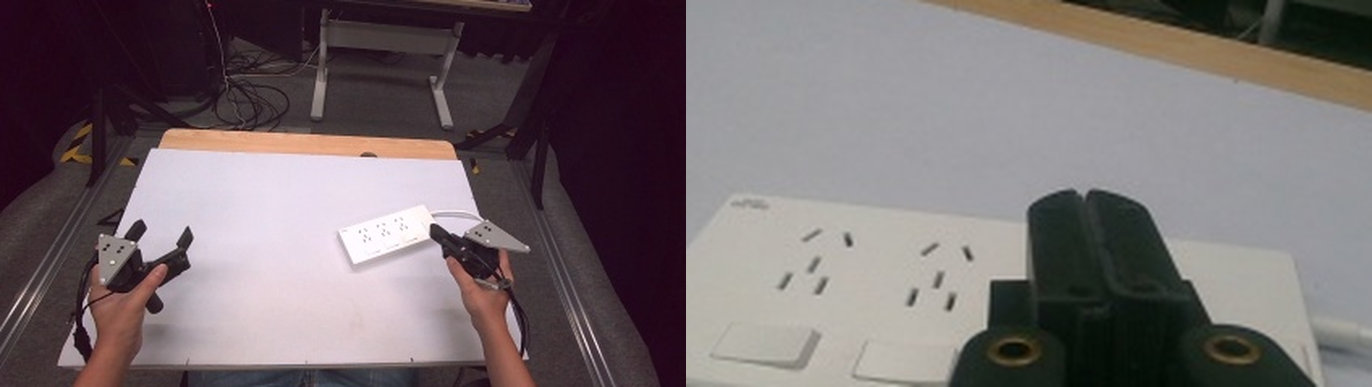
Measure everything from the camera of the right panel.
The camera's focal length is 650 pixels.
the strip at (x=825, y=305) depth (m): 0.21
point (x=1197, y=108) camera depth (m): 0.37
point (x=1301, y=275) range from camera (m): 0.27
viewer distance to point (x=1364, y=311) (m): 0.25
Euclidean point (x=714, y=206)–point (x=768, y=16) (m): 0.22
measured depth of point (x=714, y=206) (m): 0.28
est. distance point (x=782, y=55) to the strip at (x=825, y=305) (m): 0.25
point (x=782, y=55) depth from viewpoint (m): 0.40
